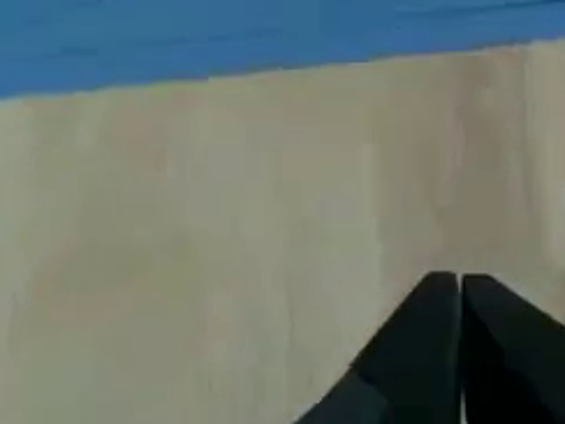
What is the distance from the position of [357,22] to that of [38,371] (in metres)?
0.113

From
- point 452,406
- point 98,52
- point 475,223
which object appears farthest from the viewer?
point 98,52

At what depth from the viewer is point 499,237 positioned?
0.521 ft

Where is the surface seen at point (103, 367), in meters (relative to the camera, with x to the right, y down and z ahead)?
(-0.040, 0.036, 0.181)

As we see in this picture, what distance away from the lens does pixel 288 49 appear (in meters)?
0.190

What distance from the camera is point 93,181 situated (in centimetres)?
19.7

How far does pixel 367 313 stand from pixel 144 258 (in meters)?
0.057

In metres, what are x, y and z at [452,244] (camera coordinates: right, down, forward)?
(0.038, 0.007, 0.162)

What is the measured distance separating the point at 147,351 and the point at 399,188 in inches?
2.71

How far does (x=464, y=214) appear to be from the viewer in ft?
0.535

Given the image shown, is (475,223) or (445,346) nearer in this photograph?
(445,346)

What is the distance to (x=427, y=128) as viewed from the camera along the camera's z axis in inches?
6.77

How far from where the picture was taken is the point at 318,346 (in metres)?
0.166

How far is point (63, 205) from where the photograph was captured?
198 mm

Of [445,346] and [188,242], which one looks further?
[188,242]

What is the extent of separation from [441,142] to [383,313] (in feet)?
0.136

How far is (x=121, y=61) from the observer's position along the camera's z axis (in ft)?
0.671

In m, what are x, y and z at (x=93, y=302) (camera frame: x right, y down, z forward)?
(-0.044, 0.021, 0.187)

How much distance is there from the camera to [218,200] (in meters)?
0.184

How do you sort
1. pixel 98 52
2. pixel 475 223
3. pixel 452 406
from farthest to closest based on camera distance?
pixel 98 52 → pixel 475 223 → pixel 452 406

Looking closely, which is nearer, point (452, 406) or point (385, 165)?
point (452, 406)

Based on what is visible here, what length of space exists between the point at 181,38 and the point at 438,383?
15.1 centimetres
